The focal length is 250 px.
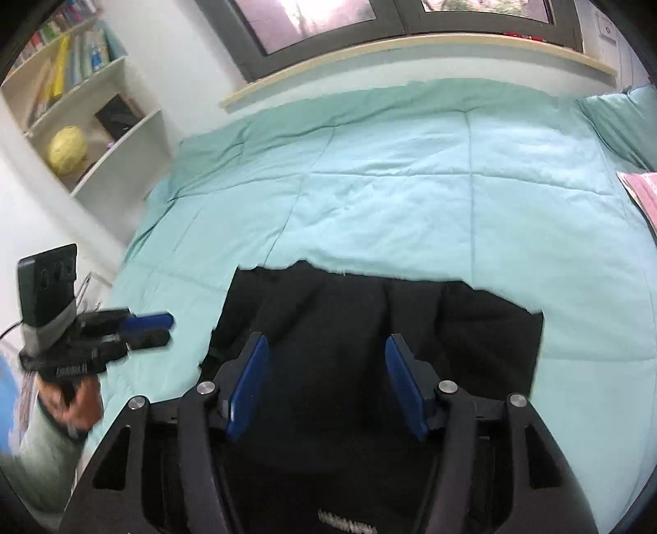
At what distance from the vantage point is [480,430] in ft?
0.190

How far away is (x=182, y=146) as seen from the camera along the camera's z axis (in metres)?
0.782

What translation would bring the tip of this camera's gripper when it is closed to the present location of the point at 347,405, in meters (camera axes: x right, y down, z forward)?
(0.018, 0.092, 0.093)

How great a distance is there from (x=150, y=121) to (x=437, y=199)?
1.161 m

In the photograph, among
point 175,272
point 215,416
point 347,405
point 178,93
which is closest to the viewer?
point 215,416

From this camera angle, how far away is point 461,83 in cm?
38.7

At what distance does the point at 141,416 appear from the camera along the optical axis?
53 mm

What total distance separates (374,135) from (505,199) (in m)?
0.304

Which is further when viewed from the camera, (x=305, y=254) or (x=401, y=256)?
(x=305, y=254)

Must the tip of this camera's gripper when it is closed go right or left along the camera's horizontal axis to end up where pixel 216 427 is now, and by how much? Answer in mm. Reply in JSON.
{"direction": "left", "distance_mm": 34}

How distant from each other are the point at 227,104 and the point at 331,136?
1.429 ft

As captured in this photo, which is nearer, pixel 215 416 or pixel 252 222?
pixel 215 416

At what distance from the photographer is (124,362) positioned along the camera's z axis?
1.462 feet

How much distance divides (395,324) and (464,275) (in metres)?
0.111

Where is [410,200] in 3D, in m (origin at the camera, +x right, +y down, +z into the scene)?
(0.132, -0.115, 0.372)

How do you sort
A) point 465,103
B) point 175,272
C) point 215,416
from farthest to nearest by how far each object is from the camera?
point 175,272 → point 465,103 → point 215,416

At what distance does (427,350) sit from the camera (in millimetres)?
242

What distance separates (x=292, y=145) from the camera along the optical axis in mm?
579

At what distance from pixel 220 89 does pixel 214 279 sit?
0.661 m

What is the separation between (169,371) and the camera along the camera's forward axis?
1.239ft

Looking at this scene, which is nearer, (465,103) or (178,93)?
(465,103)

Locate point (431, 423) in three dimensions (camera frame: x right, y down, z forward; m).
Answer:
(0.031, 0.045, 0.061)

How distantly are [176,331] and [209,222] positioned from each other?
277 mm

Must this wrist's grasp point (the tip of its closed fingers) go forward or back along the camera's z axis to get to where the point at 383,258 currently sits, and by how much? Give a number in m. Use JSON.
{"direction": "forward", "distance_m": 0.211}

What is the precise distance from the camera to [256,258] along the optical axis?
17.16 inches

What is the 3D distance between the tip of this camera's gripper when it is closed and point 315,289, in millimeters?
193

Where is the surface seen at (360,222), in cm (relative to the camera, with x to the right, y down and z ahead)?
(5.2, -7.9, 38.7)
